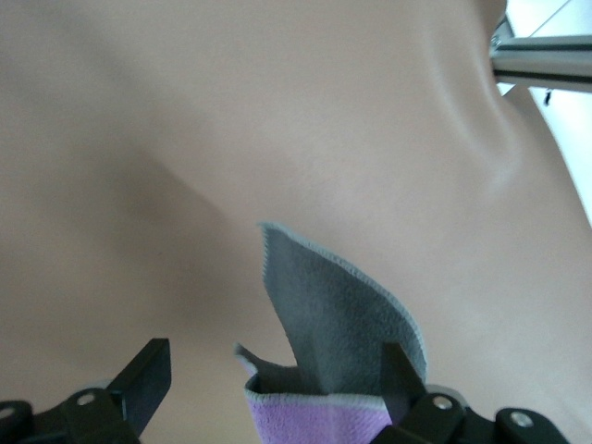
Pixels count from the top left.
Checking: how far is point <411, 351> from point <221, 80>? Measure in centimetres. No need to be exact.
approximately 32 centimetres
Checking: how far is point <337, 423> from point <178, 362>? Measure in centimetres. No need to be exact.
approximately 41 centimetres
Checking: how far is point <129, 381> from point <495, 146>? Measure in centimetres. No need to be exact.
approximately 53 centimetres
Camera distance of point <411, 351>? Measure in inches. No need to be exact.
approximately 6 inches
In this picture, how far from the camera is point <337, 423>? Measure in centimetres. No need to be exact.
approximately 16 centimetres
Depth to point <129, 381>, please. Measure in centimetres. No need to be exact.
approximately 12 centimetres
